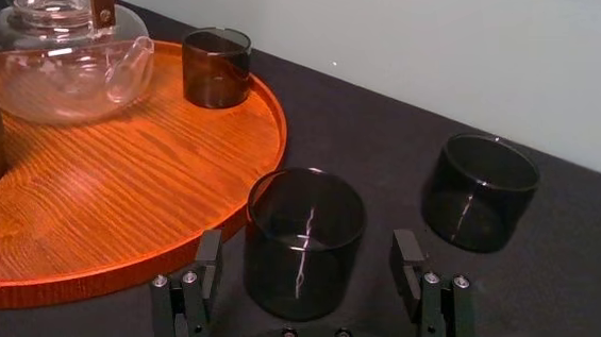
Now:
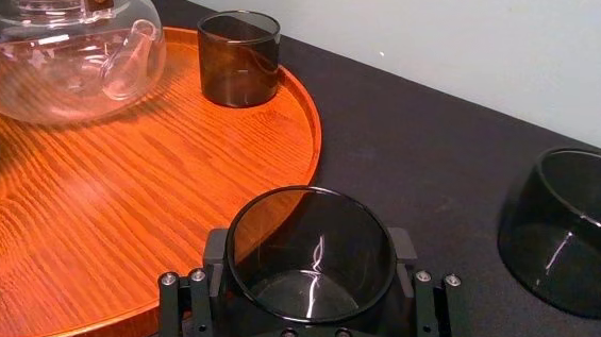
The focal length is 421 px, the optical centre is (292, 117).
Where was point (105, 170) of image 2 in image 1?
[110, 159]
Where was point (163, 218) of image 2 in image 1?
[164, 194]
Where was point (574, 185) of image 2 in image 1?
[474, 161]
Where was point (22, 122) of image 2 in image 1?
[32, 122]
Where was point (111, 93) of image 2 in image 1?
[111, 96]
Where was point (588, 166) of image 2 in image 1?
[483, 146]
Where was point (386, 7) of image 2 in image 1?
[337, 25]
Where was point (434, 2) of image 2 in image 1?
[376, 21]
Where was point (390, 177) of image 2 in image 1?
[341, 161]
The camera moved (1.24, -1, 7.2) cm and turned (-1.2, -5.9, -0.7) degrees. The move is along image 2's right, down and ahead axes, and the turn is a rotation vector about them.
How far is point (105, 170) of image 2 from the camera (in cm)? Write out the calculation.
Match in image 1: (110, 159)
Lens distortion: small
Corrected for the turn = (110, 159) rotated by (1.2, 5.9, 0.7) degrees = (159, 147)
Shift in x = 159 - 105 = 54 px
Pixels from centre = 159 - 292 = -133 px
Depth = (focal length × move right - pixels from centre × move ahead) / shift = (421 × 1.24 - (-133) × 7.2) / 54 = (522.04 - (-957.6)) / 54 = 1479.64 / 54 = 27.4 cm
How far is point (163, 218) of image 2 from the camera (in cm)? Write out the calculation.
Match in image 1: (164, 194)
Lens distortion: small
Corrected for the turn = (164, 194) rotated by (1.2, 5.9, 0.7) degrees = (210, 182)
Shift in x = 210 - 163 = 47 px
Pixels from centre = 210 - 292 = -82 px
Depth = (focal length × move right - pixels from centre × move ahead) / shift = (421 × 1.24 - (-82) × 7.2) / 47 = (522.04 - (-590.4)) / 47 = 1112.44 / 47 = 23.7 cm
